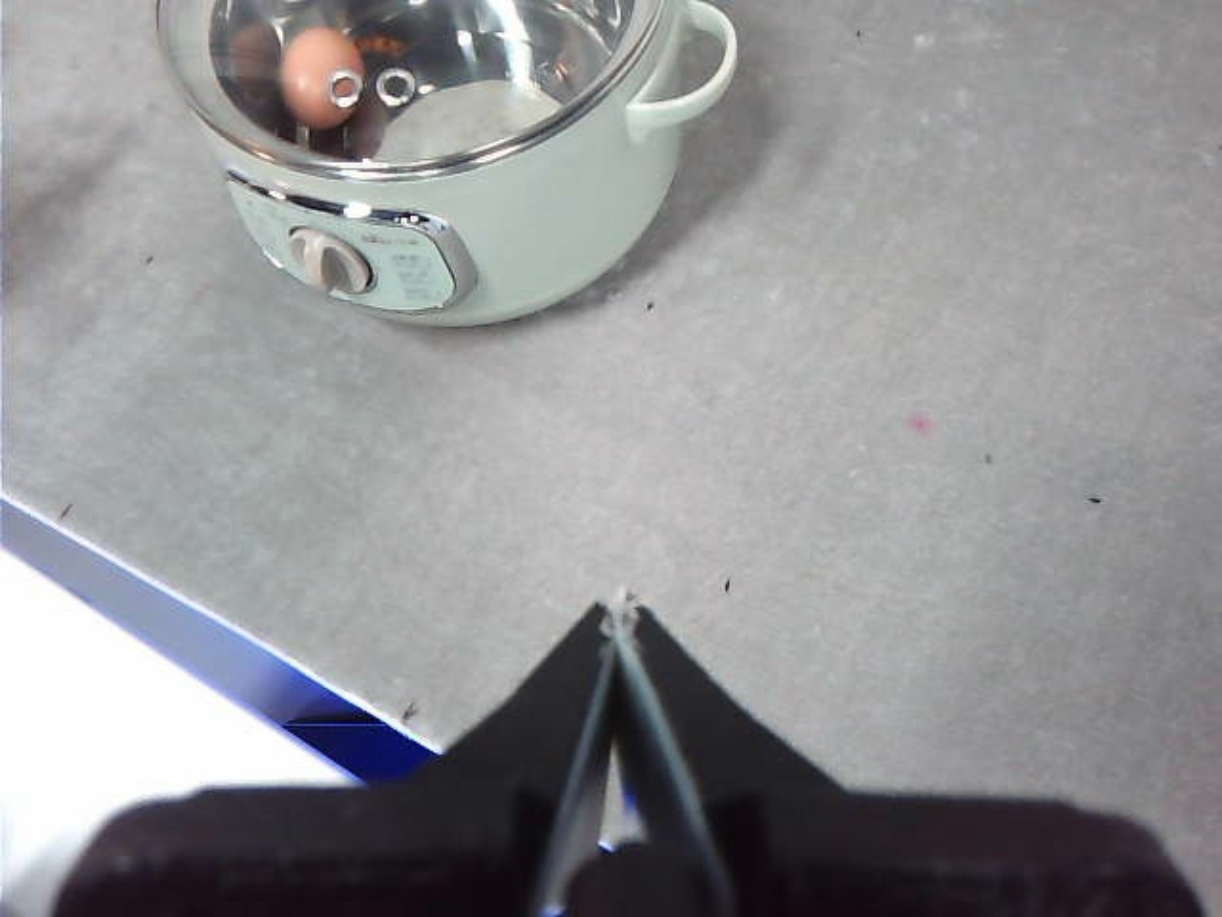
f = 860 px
Question: Is the brown egg at (316,62)'s pixel x-coordinate greater than half the image width? Return JSON.
Answer: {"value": "no"}

Question: To tow the brown egg at (316,62) closer to the centre of the photo, which side of it should the rope be tied to, right or left? Return JSON.
Answer: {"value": "right"}

